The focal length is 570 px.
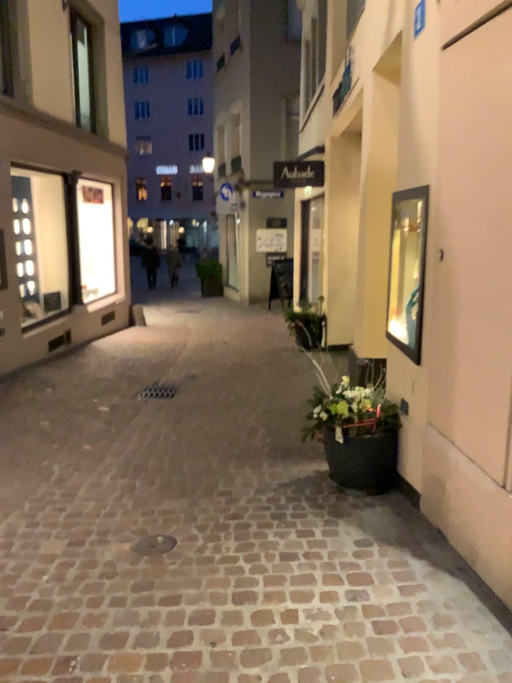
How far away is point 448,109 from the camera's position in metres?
2.48

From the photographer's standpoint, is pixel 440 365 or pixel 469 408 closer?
pixel 469 408

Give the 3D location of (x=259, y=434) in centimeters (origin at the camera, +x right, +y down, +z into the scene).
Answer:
(3, 78, 441)

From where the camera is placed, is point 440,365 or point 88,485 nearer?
point 440,365

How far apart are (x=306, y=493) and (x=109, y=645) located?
1512mm

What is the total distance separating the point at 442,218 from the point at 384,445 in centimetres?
132

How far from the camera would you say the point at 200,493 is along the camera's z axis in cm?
330

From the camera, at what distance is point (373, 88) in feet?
11.5

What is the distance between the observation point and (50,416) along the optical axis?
4.88 meters

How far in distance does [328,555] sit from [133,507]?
1.15 m

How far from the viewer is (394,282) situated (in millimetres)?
3576

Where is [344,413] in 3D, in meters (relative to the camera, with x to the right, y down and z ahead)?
(0.50, 0.44, 3.19)

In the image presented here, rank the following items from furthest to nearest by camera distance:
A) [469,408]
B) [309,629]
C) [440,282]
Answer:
[440,282] → [469,408] → [309,629]

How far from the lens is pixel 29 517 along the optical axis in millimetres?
3023

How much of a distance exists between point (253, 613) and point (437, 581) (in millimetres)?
752

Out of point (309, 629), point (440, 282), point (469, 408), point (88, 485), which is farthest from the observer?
point (88, 485)

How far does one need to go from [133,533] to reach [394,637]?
138cm

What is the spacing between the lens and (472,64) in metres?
2.26

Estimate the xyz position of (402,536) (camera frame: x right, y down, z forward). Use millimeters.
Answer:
(702, 960, 2715)

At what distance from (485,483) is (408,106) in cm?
210

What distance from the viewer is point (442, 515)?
267 centimetres

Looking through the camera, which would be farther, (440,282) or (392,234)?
(392,234)

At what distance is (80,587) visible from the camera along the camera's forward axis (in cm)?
238
